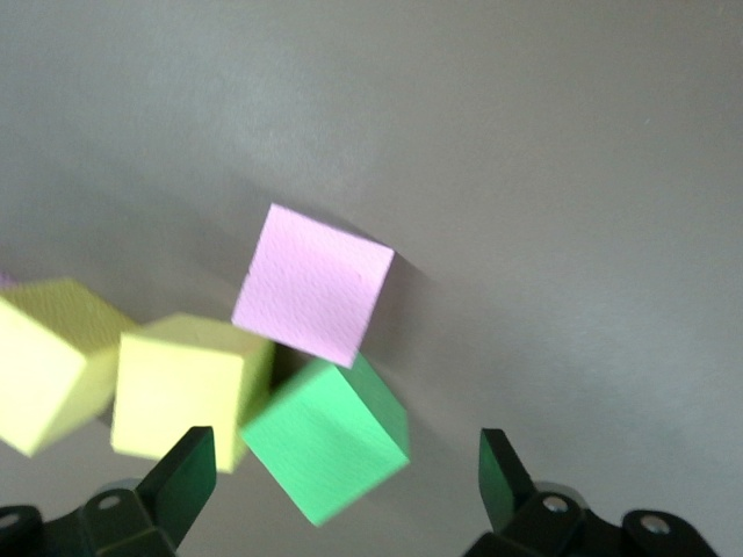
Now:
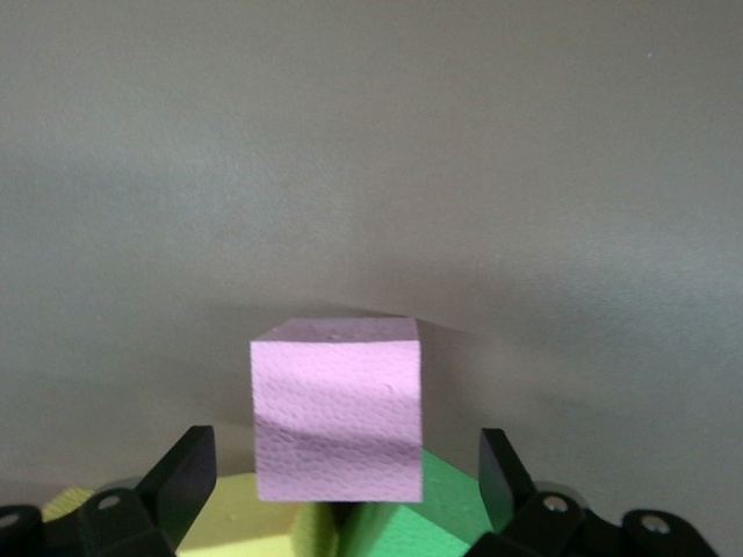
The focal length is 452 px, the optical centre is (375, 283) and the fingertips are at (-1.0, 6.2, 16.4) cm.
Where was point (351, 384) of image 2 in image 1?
[333, 263]
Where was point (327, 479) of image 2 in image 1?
[288, 326]
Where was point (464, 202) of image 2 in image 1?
[466, 176]
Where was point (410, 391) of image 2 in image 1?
[373, 285]
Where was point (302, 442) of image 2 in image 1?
[280, 292]
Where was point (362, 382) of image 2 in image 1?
[341, 265]
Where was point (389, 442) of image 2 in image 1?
[343, 316]
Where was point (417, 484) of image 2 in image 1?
[351, 354]
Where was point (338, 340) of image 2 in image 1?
[335, 230]
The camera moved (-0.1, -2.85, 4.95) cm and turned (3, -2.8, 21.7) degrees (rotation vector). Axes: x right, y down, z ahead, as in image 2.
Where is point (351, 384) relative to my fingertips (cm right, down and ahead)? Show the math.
Same point in image 1: (333, 263)
Lens distortion: small
With the camera's turn undone = (333, 263) rotated by (-3, 2.8, -21.7) degrees = (355, 299)
Shift in y = 299 - 384 = -85 px
Pixels from centre = 299 - 283 = 16 px
Depth = (focal length × move down - pixels from centre × move ahead) / shift = (452 × (-2.85) - 16 × 4.95) / (-85) = (-1288.2 - 79.2) / (-85) = -1367.4 / (-85) = 16.1 cm
Right of the camera = (x - centre x) × depth / focal length = (351 - 375) × 16.1 / 452 = -0.9 cm
Down from the camera = (y - centre y) × depth / focal length = (384 - 283) × 16.1 / 452 = 3.6 cm
From the fingertips = (right, down, depth) - fingertips = (-0.9, 3.6, 16.1) - (-1.0, 6.2, 16.4) = (0.1, -2.6, -0.3) cm
Would closing now pinch that exact spot? no
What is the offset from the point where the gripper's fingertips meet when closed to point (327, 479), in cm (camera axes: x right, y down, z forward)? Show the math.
Same point in image 1: (288, 326)
Lens distortion: small
With the camera's turn undone = (288, 326) rotated by (-3, 2.8, -21.7) degrees = (336, 374)
Shift in y = 374 - 479 = -105 px
Pixels from centre = 374 - 283 = 91 px
Depth = (focal length × move down - pixels from centre × move ahead) / shift = (452 × (-2.85) - 91 × 4.95) / (-105) = (-1288.2 - 450.45) / (-105) = -1738.65 / (-105) = 16.6 cm
Right of the camera = (x - centre x) × depth / focal length = (327 - 375) × 16.6 / 452 = -1.8 cm
Down from the camera = (y - centre y) × depth / focal length = (479 - 283) × 16.6 / 452 = 7.2 cm
From the fingertips = (right, down, depth) - fingertips = (-1.8, 7.2, 16.6) - (-1.0, 6.2, 16.4) = (-0.8, 1.0, 0.2) cm
Would closing now pinch that exact spot? maybe
